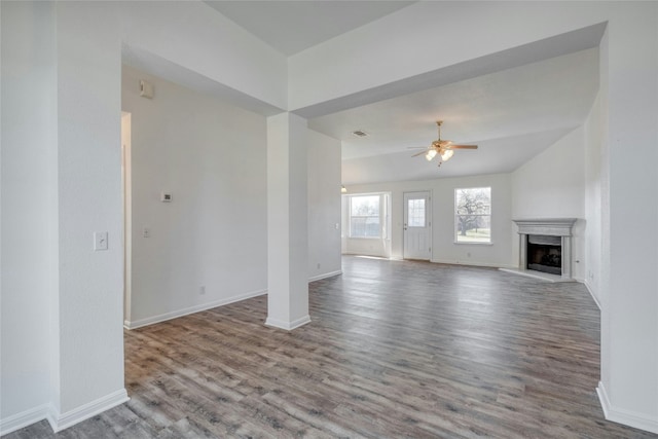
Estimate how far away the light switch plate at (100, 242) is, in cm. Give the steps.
Edge pixels: (101, 232), (101, 250)
True size: about 12.2 cm
Size in pixels = 250 - 232 = 18 px
Focal length: about 310 px
Depth = focal length * true size / size in pixels = 310 * 12.2 / 18 = 210.1 cm
